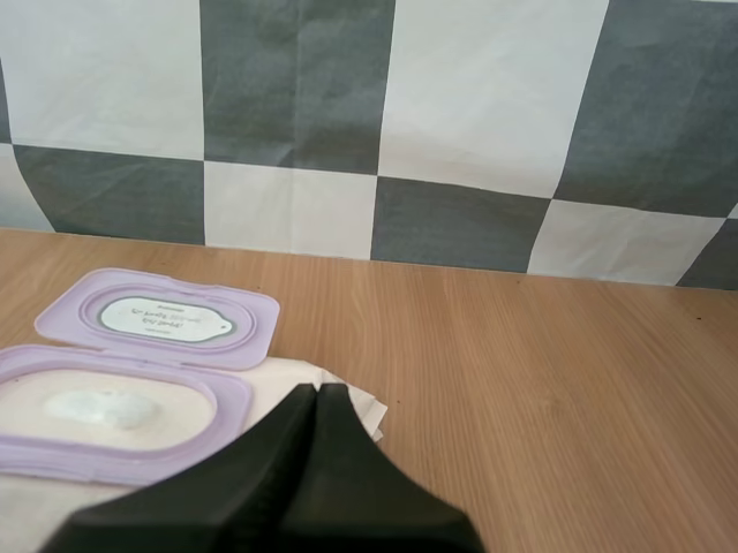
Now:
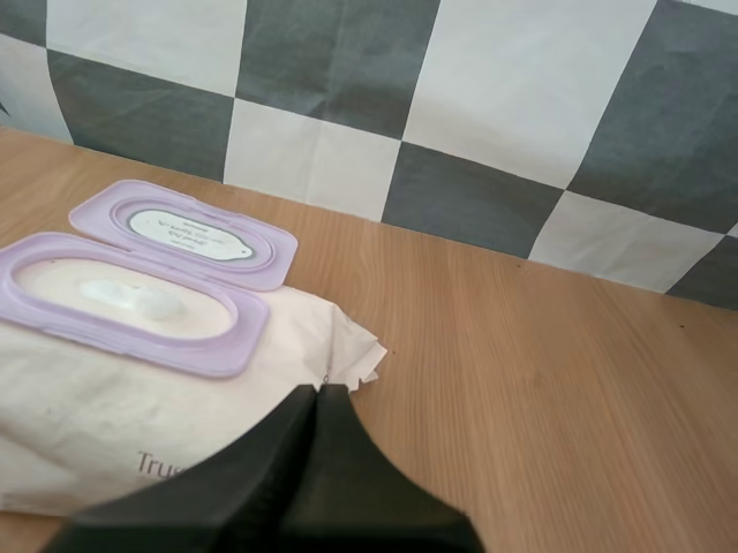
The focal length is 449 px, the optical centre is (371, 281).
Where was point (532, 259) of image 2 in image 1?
[531, 273]
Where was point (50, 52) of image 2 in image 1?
[16, 147]
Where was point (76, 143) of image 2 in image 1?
[56, 230]
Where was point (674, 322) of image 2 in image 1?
[689, 315]
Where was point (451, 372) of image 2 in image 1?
[461, 414]
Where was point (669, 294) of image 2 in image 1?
[680, 285]
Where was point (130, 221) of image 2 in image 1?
[102, 316]
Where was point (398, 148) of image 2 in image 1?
[375, 183]
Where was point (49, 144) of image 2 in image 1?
[28, 236]
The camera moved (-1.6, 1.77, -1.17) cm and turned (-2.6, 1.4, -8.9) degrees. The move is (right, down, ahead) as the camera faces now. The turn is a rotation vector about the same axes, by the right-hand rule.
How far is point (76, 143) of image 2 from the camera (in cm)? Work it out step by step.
Match in image 1: (56, 230)
Lens distortion: small
Corrected for the turn = (56, 230) rotated by (2.6, -1.4, 8.9) degrees = (50, 158)
Disparity in x = 50 - 76 = -26 px
Pixels from centre = 50 - 371 = -321 px
Depth = (focal length × move right - pixels from centre × move ahead) / disparity = (449 × (-1.6) - (-321) × (-1.17)) / (-26) = (-718.4 - 375.57) / (-26) = -1093.97 / (-26) = 42.1 cm
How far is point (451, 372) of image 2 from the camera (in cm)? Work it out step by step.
Match in image 1: (461, 414)
Lens distortion: small
Corrected for the turn = (461, 414) rotated by (2.6, -1.4, 8.9) degrees = (429, 403)
Disparity in y = 403 - 372 = 31 px
Pixels from centre = 403 - 281 = 122 px
Depth = (focal length × move down - pixels from centre × move ahead) / disparity = (449 × 1.77 - 122 × (-1.17)) / 31 = (794.73 - (-142.74)) / 31 = 937.47 / 31 = 30.2 cm
